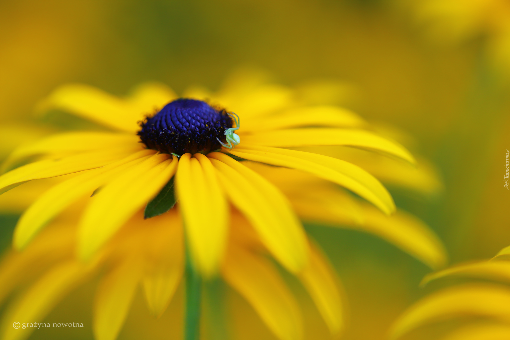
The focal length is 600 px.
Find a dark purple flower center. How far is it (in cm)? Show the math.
Position in the image: (185, 128)
Edge pixels: (137, 133), (231, 123)
Size in the image = √((231 - 137)² + (133 - 123)²) = 95 px
Actual size ≈ 1.5 cm
Depth = focal length · actual size / size in the image = 600 · 1.5 / 95 = 9.5 cm
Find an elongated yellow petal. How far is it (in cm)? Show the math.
Position in the image: (328, 139)
Edge pixels: (239, 133), (412, 155)
Size in the image = √((412 - 239)² + (155 - 133)²) = 174 px
Actual size ≈ 2.8 cm
Depth = focal length · actual size / size in the image = 600 · 2.8 / 174 = 9.7 cm
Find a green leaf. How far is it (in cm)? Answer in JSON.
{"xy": [161, 201], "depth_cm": 8.6}
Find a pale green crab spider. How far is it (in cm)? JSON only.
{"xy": [231, 134], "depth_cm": 9.7}
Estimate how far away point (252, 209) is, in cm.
7.8
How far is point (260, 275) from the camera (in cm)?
10.0
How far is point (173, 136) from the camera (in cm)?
9.6
